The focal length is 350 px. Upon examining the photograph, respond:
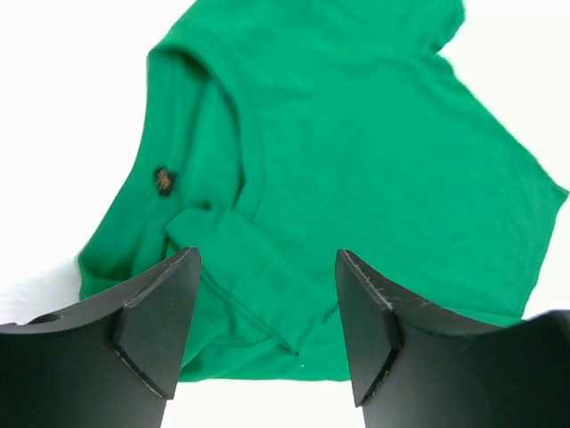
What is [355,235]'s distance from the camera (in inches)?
13.15

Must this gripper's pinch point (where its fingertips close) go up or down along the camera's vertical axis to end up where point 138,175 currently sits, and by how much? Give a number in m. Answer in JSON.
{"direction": "up", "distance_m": 0.044}

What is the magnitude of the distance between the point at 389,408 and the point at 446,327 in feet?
0.085

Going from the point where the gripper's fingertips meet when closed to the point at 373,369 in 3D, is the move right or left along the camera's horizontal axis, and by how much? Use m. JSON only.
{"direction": "right", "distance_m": 0.030}

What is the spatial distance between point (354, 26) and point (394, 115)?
0.296ft

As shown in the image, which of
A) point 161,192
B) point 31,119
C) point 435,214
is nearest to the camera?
point 31,119

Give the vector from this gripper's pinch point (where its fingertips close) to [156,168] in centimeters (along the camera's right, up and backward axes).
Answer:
(-7.6, 4.9, -8.4)

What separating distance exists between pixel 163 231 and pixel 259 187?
7.9cm

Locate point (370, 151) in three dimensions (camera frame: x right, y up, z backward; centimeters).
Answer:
(8.7, 6.3, -33.0)

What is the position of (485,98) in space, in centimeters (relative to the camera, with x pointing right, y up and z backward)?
(25.0, 14.3, -41.6)

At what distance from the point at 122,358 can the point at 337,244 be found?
10.31 inches

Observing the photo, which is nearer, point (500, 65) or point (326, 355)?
point (326, 355)

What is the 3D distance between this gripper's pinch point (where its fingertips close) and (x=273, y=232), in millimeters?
138

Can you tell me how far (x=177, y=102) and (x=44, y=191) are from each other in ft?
0.325

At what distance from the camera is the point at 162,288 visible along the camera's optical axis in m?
0.105

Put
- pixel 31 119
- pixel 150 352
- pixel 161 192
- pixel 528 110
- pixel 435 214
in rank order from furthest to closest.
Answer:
pixel 528 110, pixel 435 214, pixel 161 192, pixel 31 119, pixel 150 352

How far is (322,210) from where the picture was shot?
311mm

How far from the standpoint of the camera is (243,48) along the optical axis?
25.4 cm

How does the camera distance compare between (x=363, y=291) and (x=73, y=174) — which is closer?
(x=363, y=291)

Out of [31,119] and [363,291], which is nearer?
[363,291]

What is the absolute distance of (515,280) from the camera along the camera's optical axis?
51.1cm

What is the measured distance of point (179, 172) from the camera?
24.2 centimetres

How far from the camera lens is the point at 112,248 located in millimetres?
226

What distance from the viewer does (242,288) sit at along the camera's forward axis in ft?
0.885

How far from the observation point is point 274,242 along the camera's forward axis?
11.36 inches

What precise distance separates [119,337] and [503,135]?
507mm

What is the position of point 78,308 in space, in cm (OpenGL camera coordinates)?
(-4.8, -2.2, -8.3)
